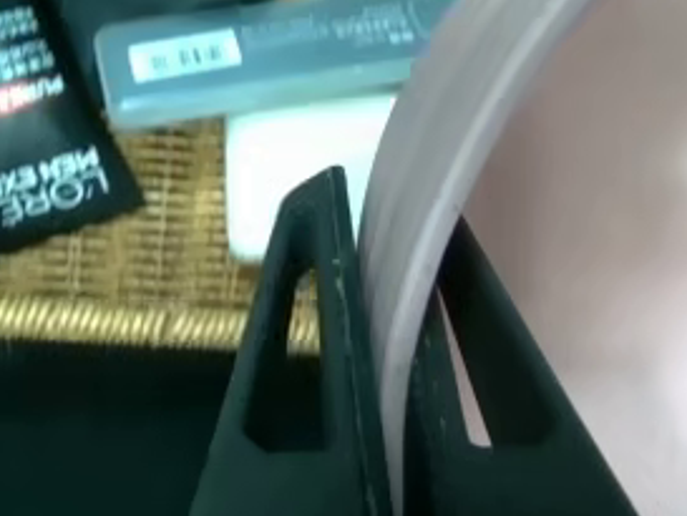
Q: Which has the larger distance to the camera, point <607, 373> or point <451, 474>? Use a full sentence.
A: Out of point <607, 373> and point <451, 474>, the one further from the camera is point <607, 373>.
Q: Report the depth value at point <147, 119>. Use a full sentence.
A: The camera's distance to point <147, 119> comes out to 251 mm.
Q: Tell me the distance from the viewpoint to point <408, 338>. Use a full sentence.
A: From the viewpoint of this photo, point <408, 338> is 85 mm away.
Q: Is point <622, 212> less than 200 mm out from the lens?
A: yes
Q: Depth to point <237, 99>, please. Use a full sentence.
A: The distance between the lens and point <237, 99> is 257 mm.
Q: Compute the depth of point <338, 132> in camera coordinates. Use a full sentence.
A: Along the camera's viewing axis, point <338, 132> is 263 mm out.
